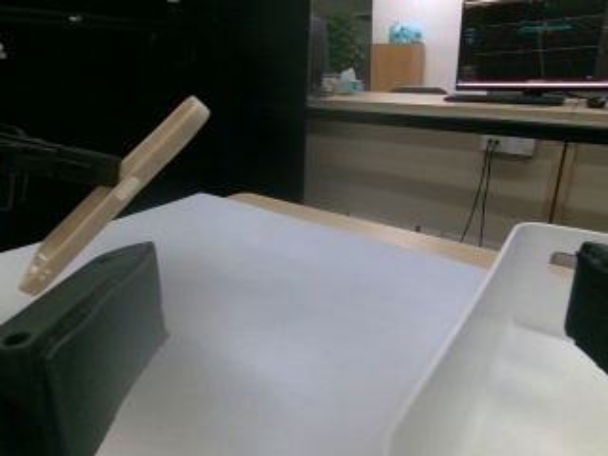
Prompt: Camera distance of the held case located at 114,204?
Response: 26.5 cm

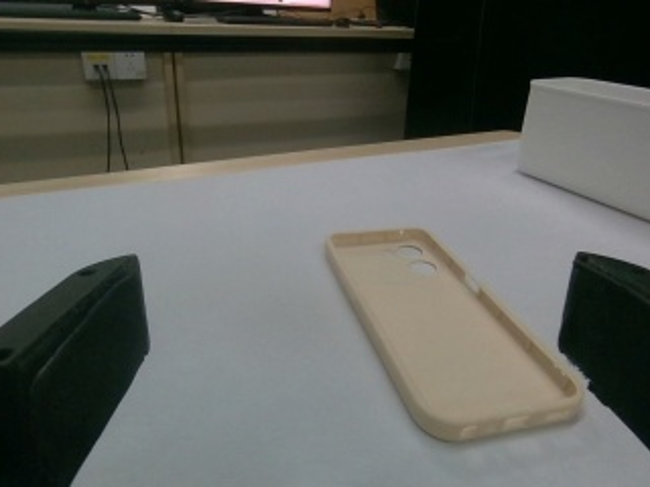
Prompt: Camera distance of the point at 632,362?
Response: 7.7 cm

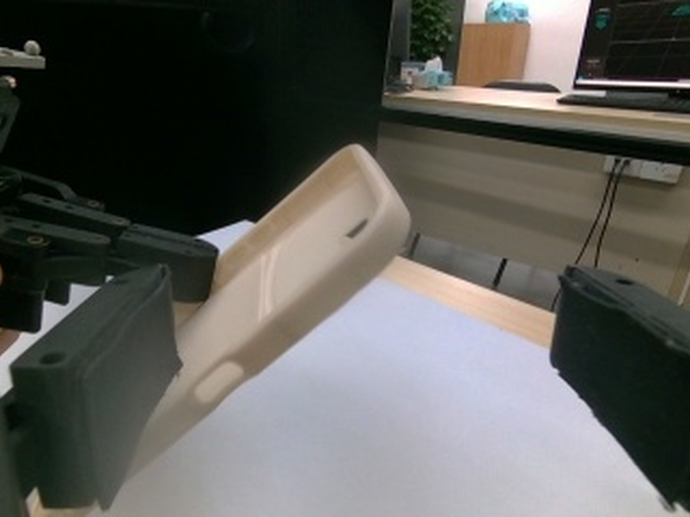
Prompt: Camera distance of the point at 587,373?
Response: 9.5 cm

